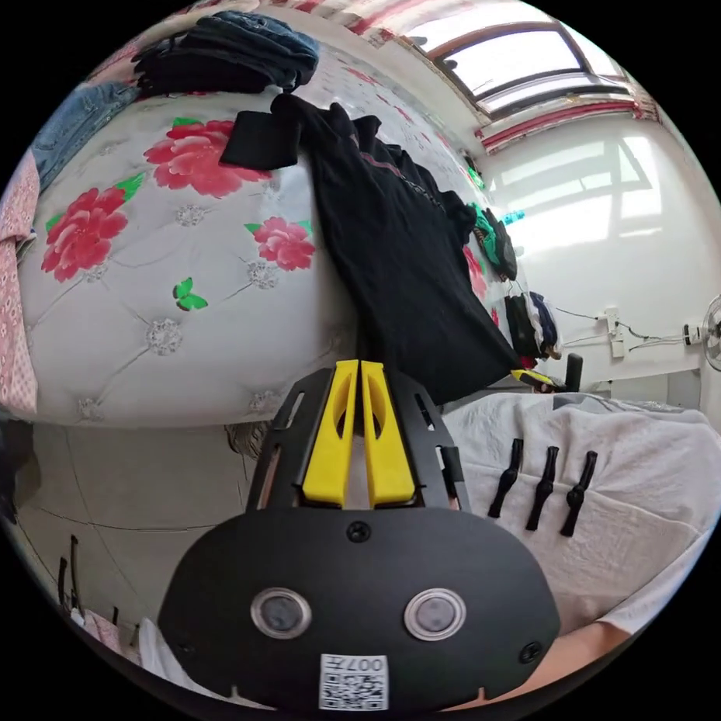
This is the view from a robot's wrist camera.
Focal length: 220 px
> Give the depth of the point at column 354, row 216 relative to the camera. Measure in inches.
In camera coordinates, the point at column 354, row 216 has a depth of 11.4 inches.
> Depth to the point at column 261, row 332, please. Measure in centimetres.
Relative to the camera, the point at column 261, row 332 sits at a depth of 20.9 centimetres.
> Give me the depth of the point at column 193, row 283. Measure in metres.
The camera sees the point at column 193, row 283 at a depth of 0.169 metres.
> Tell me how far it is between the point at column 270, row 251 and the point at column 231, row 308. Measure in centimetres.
The estimated distance from the point at column 231, row 308 to the point at column 270, row 251 is 8.5 centimetres.
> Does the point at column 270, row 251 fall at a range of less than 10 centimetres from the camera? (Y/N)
N
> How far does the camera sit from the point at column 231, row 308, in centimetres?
Measured from the camera, the point at column 231, row 308 is 19.1 centimetres away.
